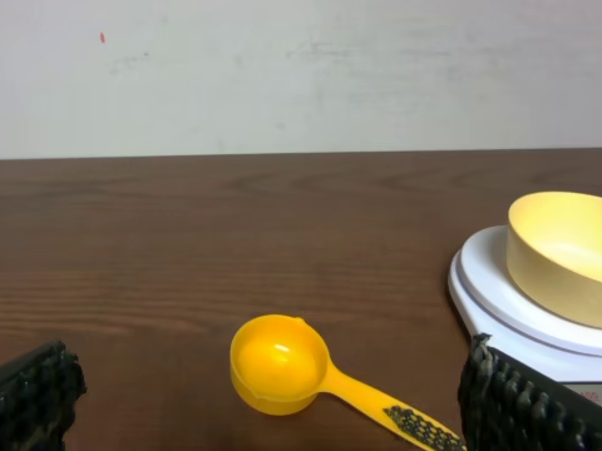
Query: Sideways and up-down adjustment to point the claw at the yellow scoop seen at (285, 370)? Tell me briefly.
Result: About 0.9 cm to the right and 14.1 cm down.
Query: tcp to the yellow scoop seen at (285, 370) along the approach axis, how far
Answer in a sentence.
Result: That'd be 13.7 cm.
